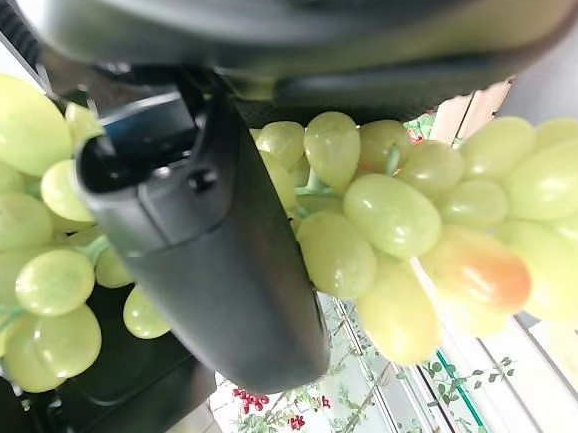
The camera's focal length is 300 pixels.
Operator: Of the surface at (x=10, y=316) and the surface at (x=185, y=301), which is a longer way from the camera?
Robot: the surface at (x=10, y=316)
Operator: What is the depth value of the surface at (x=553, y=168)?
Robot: about 3.6in
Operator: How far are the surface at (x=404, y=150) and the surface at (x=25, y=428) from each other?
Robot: about 6.2in
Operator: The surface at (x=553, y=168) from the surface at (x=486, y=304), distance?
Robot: about 2.0in
